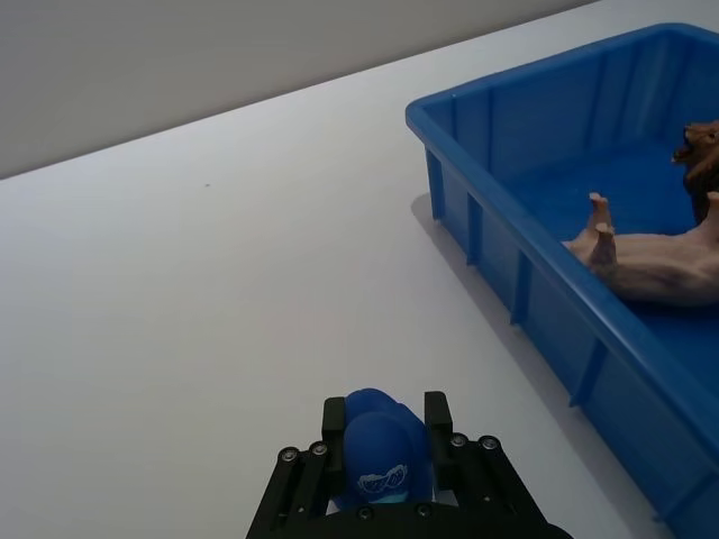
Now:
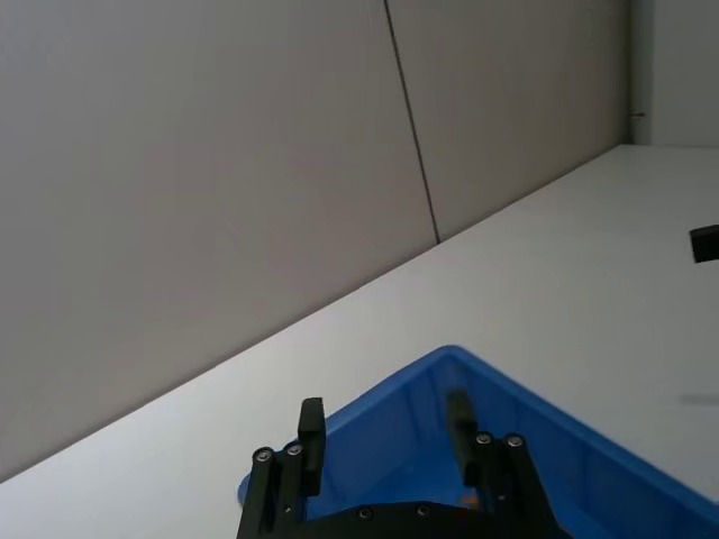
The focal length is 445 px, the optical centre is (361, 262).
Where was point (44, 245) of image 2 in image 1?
out of view
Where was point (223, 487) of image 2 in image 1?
[357, 156]
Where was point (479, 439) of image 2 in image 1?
on the gripper
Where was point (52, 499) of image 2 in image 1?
[190, 143]
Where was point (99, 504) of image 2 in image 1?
[234, 152]
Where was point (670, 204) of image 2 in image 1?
out of view
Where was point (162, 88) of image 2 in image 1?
out of view
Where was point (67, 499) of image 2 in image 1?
[205, 145]
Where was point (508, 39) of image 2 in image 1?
out of view
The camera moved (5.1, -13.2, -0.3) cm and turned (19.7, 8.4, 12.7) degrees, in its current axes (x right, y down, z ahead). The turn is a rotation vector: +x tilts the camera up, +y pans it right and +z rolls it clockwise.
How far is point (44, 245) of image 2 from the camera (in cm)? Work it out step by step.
Same point in image 1: out of view, so can't triangulate
Depth ≈ 38.9 cm
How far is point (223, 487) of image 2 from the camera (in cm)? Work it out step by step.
Same point in image 1: (357, 156)
Lens distortion: small
Corrected for the turn = (357, 156) rotated by (-19.7, -8.4, -12.7) degrees = (286, 321)
Shift in y = 321 - 487 = -166 px
Pixels from centre = 321 - 262 = 59 px
Depth = (focal length · move down - pixels from centre · move ahead) / shift = (445 · (-13.2) - 59 · (-0.3)) / (-166) = (-5874 - (-17.7)) / (-166) = -5856.3 / (-166) = 35.3 cm
